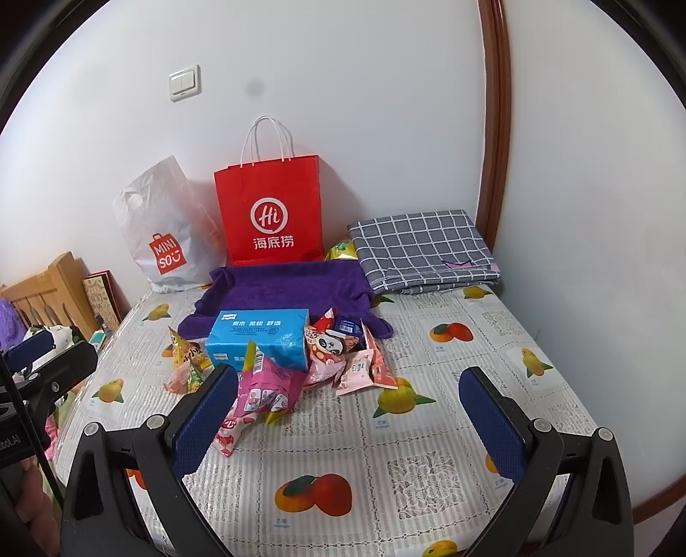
Find which of the point at (314,294) and the point at (369,448) lies farther from the camera.
The point at (314,294), by depth.
Given the point at (260,383) and the point at (188,357), return the one closer to the camera.
The point at (260,383), by the look of it.
Tell me the distance between the pink pouch at pixel (268,387) and the point at (364,373).
Somewhere around 0.132 m.
Is it more than 0.2 m from the camera to the pink pouch at pixel (268,387)? Reply YES or NO.
YES
Estimate the distance between the camera and the point at (371,363).
Looks like 0.363 m.
Say the depth of the point at (456,136).
The point at (456,136) sits about 0.567 m away.
